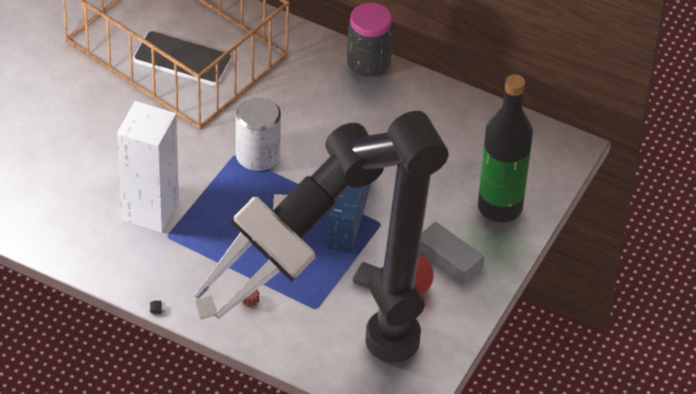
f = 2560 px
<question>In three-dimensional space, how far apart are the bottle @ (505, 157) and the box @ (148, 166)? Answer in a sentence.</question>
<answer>The 3D distance between the bottle @ (505, 157) and the box @ (148, 166) comes to 57 centimeters.</answer>
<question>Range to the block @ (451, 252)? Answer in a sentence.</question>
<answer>The block @ (451, 252) appears at a camera distance of 414 centimeters.</answer>
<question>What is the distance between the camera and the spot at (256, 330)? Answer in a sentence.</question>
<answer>The range from the camera to the spot at (256, 330) is 406 centimeters.</answer>
